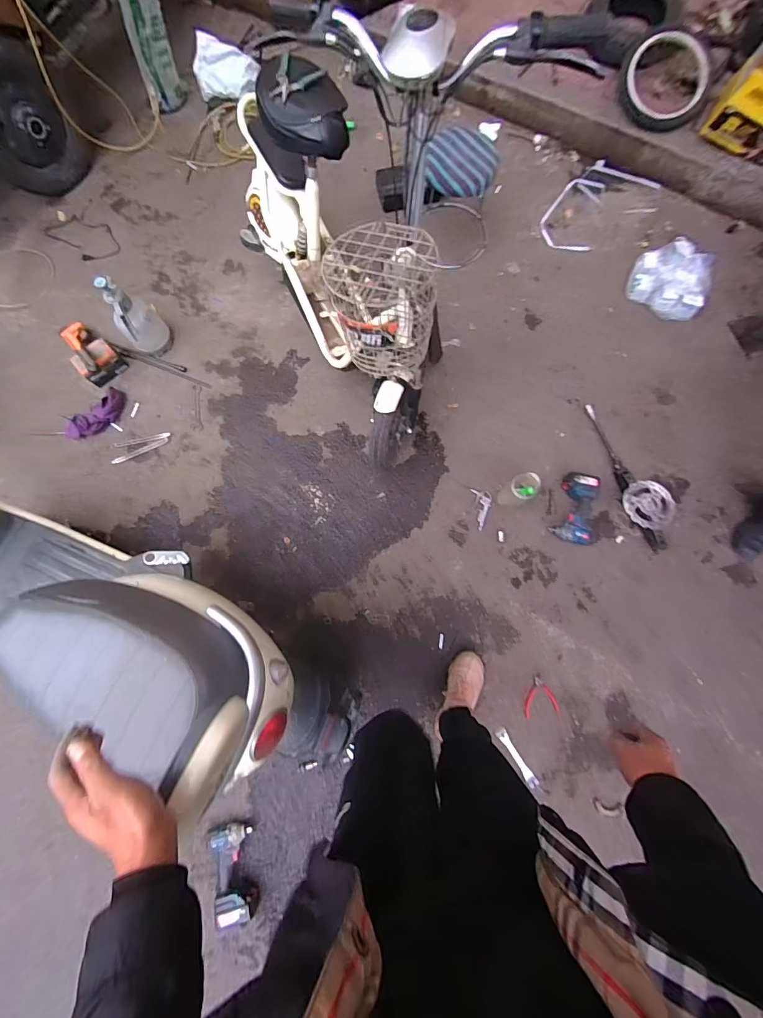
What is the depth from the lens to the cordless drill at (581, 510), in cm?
145.6
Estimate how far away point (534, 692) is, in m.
1.333
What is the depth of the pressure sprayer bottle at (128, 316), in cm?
148.4
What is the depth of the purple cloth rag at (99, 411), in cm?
154.7
